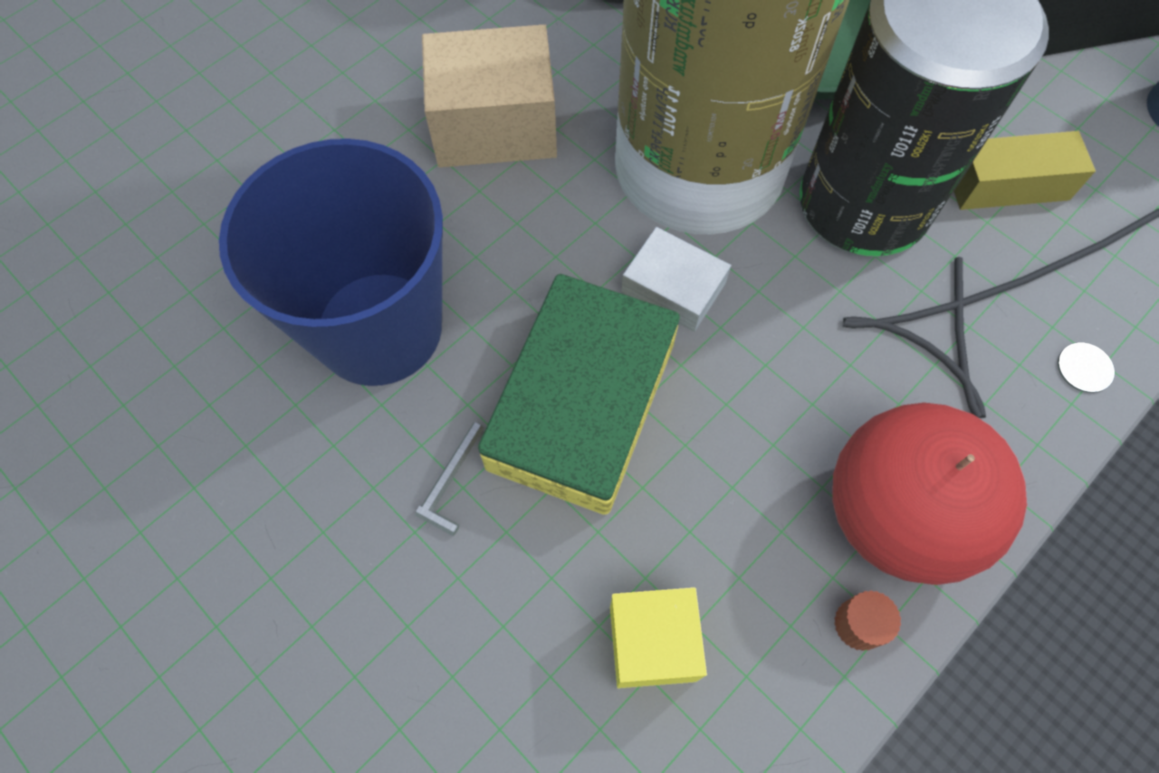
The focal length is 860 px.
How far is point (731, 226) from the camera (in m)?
0.420
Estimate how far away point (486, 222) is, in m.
0.426
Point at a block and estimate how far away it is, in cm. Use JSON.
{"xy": [1026, 171], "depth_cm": 40.8}
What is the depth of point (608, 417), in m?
0.354
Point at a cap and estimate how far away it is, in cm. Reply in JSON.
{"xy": [867, 621], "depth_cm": 33.0}
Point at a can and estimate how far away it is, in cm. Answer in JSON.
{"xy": [914, 115], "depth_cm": 32.6}
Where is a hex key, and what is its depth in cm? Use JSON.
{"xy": [445, 481], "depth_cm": 36.7}
